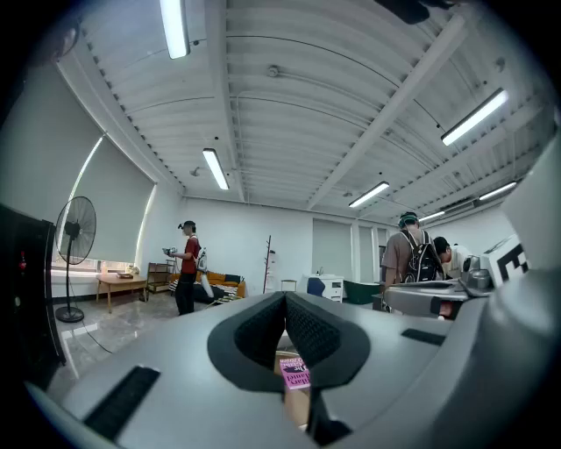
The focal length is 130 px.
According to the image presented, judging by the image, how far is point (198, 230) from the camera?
3.42 m

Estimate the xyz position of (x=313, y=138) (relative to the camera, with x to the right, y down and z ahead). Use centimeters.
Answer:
(45.0, -132.5, 178.9)

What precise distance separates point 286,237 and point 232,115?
3.06 m

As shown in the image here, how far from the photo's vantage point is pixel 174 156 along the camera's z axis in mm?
2130

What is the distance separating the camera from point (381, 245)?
4331mm

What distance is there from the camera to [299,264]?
359.8 cm

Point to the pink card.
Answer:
[296, 371]

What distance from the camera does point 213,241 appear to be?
3418 mm

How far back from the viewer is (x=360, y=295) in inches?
119.26

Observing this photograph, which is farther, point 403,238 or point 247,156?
point 247,156

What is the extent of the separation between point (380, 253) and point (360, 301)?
2.17 meters

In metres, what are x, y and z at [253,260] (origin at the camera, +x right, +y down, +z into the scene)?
(-0.810, 0.928, 3.462)

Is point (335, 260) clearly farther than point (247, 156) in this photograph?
Yes

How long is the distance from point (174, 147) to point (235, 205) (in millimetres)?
2199

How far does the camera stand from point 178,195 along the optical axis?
3.32 meters

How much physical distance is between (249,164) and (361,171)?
7.405ft

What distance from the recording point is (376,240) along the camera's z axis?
14.017ft

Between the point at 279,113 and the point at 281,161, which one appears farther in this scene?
the point at 281,161
